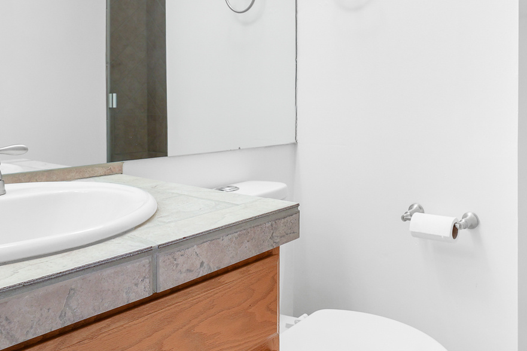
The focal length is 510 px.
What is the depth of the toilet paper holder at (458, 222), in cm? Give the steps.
Opposite edges: (402, 214), (478, 225)
Physical size ≈ 21.3 cm
Size in pixels = √((478 − 402)² + (225 − 214)²) = 77 px
Distance = focal length × physical size / size in pixels = 510 × 21.3 / 77 = 141.1 cm
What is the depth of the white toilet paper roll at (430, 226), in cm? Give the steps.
Opposite edges: (409, 224), (457, 230)
Physical size ≈ 13.3 cm
Size in pixels = √((457 − 409)² + (230 − 224)²) = 48 px
Distance = focal length × physical size / size in pixels = 510 × 13.3 / 48 = 141.3 cm
